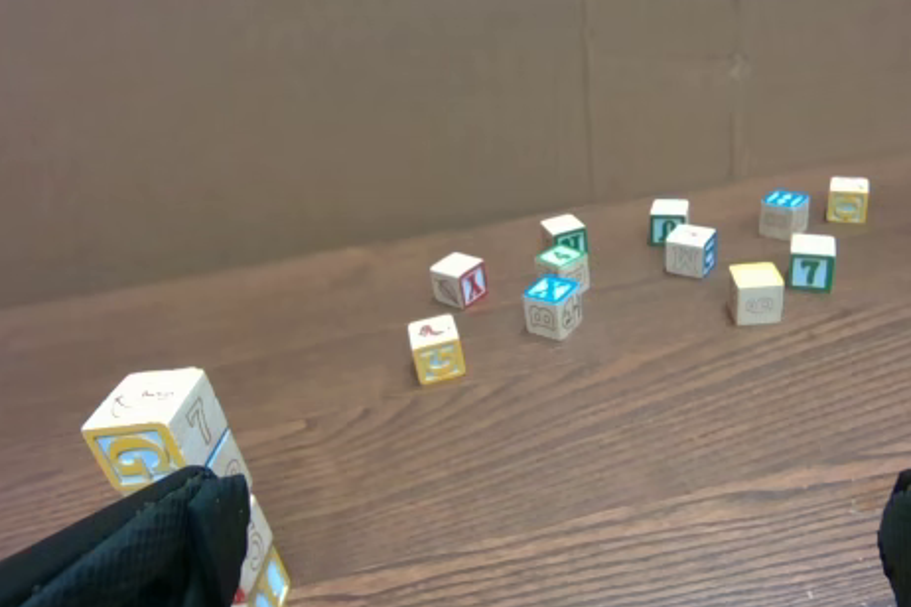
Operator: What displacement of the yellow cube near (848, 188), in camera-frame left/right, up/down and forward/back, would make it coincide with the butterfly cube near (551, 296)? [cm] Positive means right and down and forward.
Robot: [-25.6, 8.9, -10.9]
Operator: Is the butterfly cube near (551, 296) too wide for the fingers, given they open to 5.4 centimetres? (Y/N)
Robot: N
